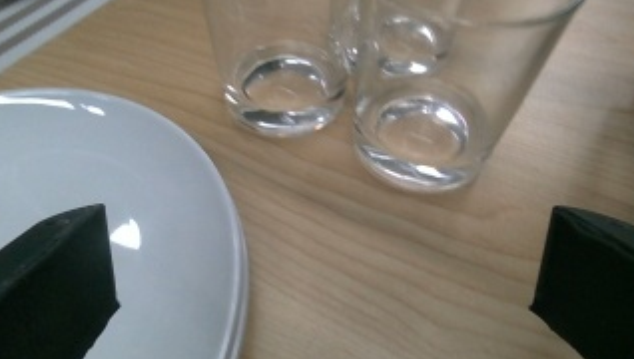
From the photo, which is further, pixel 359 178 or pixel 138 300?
pixel 359 178

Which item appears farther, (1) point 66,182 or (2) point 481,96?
(1) point 66,182

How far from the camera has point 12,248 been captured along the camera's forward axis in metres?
0.063

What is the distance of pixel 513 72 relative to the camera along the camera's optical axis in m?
0.144

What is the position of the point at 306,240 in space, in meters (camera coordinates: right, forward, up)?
(-0.005, 0.178, -0.025)

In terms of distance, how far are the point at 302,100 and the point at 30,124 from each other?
12.7cm

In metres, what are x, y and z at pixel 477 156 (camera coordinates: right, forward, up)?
(0.065, 0.182, 0.009)

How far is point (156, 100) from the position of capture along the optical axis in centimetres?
23.2

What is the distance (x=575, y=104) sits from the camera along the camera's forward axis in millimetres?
237

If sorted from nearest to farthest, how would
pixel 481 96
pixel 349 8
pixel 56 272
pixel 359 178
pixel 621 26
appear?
1. pixel 56 272
2. pixel 481 96
3. pixel 349 8
4. pixel 359 178
5. pixel 621 26

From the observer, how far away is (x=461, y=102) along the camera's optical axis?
153 millimetres

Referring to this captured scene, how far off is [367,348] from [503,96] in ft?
0.324

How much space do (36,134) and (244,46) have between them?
107 millimetres

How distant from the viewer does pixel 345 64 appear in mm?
200

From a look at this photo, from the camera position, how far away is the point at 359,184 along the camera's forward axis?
19.8 centimetres

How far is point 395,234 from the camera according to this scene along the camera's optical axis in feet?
0.596

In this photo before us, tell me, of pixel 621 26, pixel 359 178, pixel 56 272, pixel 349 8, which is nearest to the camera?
pixel 56 272

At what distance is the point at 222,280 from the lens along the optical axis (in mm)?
141

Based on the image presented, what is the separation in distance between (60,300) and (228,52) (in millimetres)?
140

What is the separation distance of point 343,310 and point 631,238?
10.5 cm

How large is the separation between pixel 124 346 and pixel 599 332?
0.444 ft

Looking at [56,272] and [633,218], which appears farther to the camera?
[633,218]

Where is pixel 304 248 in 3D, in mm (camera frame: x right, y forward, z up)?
(-6, 176, -28)
